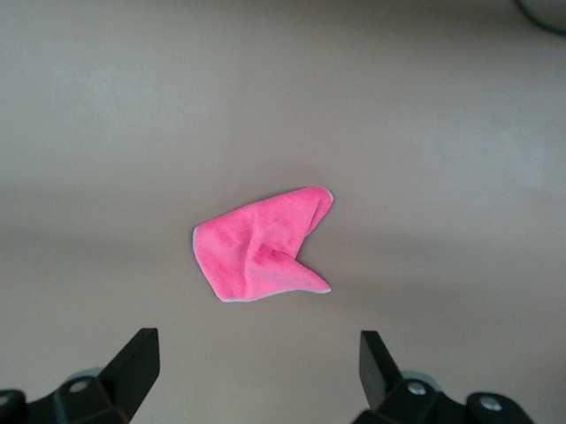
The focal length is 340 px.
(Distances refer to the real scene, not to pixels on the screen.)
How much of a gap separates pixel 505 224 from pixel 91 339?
0.691 meters

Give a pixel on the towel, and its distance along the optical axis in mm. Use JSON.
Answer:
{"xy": [263, 250], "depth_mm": 519}

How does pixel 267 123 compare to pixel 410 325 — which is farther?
pixel 410 325

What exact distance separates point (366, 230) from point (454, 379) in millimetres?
311

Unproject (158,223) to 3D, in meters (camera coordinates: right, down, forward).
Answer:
(-0.194, 0.016, 0.523)

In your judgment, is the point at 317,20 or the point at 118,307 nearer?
the point at 317,20

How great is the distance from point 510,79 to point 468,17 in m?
0.110

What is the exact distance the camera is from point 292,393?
0.579 meters

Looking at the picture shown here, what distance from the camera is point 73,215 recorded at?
20.35 inches

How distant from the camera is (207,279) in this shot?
0.537m

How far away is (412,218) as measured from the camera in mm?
532

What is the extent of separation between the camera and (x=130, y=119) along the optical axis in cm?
49.5

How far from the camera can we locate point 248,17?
0.475m

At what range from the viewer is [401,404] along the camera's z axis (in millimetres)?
97

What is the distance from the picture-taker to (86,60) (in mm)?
479

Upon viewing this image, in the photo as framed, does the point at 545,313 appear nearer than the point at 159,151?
No

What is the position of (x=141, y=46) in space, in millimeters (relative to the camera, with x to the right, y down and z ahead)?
(-203, -235, 478)

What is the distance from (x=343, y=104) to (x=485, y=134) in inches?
8.67
